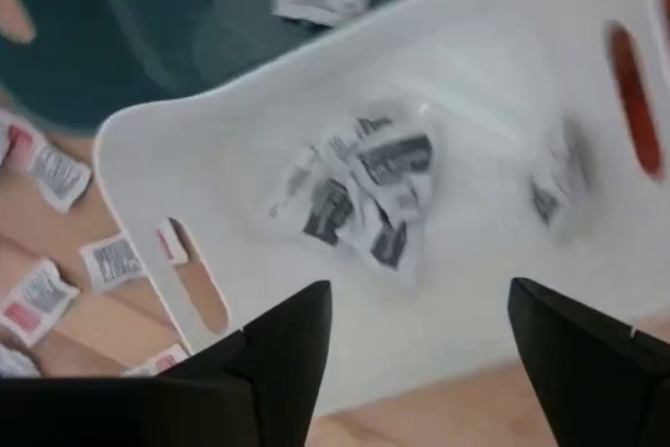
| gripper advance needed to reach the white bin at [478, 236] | 0.107 m. |
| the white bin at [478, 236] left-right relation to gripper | Right. |
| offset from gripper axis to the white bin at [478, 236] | Right: 0.043 m; down: 0.028 m. |
